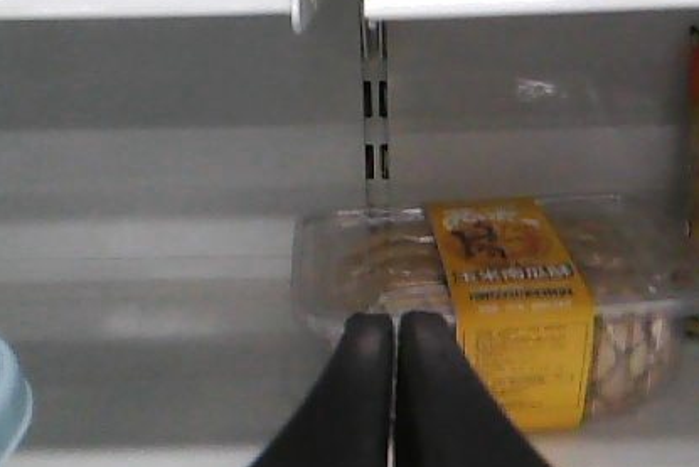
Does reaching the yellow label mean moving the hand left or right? Right
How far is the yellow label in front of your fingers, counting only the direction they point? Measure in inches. About 11.3in
